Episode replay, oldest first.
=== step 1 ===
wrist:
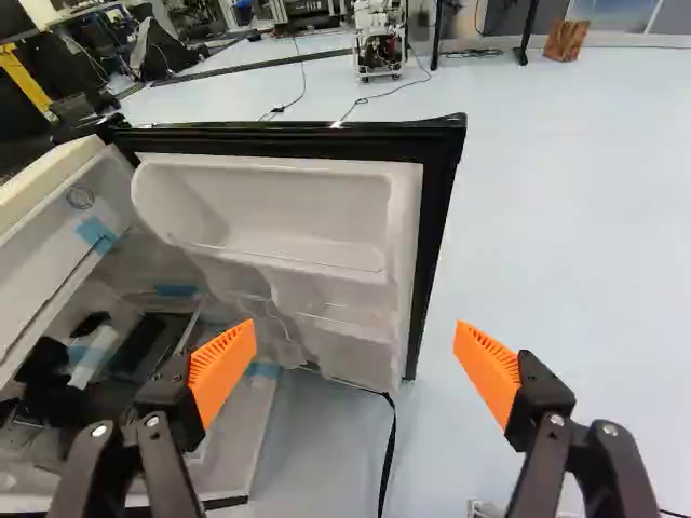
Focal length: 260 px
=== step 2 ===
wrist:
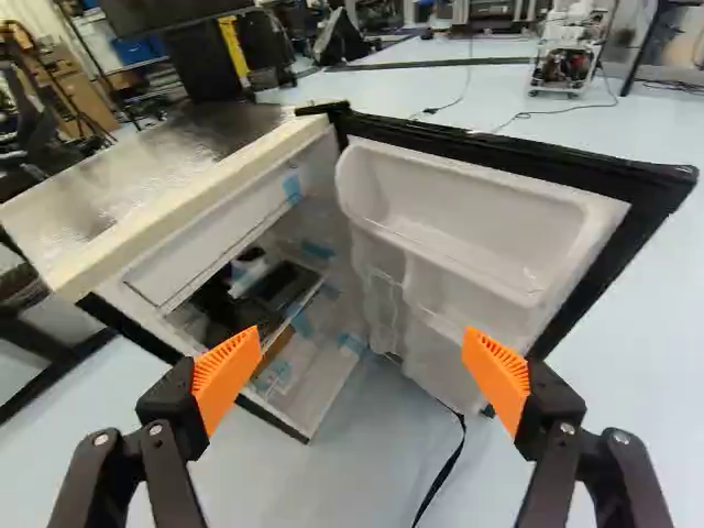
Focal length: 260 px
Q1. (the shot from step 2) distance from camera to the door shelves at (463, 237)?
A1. I'd say 17.0 inches.

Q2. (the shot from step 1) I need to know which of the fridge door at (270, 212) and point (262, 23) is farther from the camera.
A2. That's point (262, 23).

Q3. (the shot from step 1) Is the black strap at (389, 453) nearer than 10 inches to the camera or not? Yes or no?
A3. No.

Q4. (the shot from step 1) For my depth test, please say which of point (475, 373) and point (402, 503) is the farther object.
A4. My answer is point (402, 503).

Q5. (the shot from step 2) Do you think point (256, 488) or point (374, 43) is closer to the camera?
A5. Going with point (256, 488).

